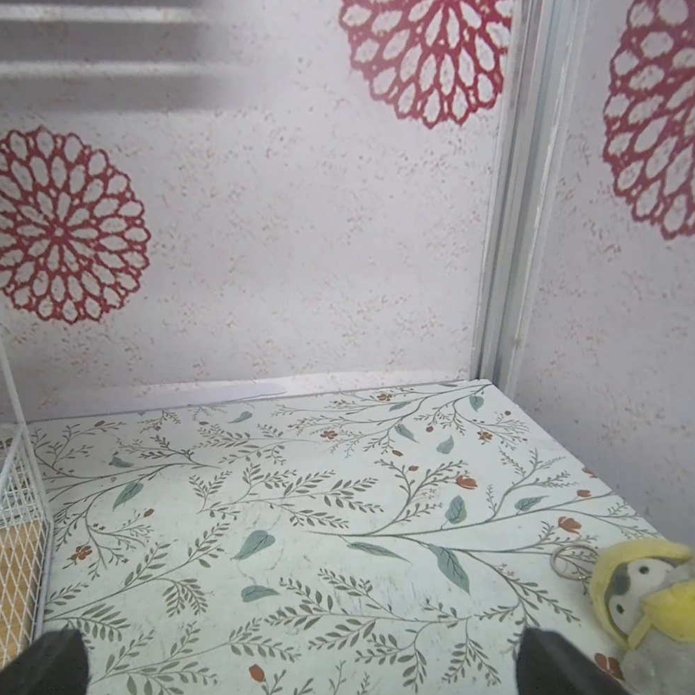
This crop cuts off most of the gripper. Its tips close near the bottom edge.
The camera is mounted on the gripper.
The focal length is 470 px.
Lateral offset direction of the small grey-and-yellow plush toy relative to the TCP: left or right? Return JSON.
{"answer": "right"}
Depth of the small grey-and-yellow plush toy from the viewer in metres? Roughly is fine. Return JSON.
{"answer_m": 0.21}
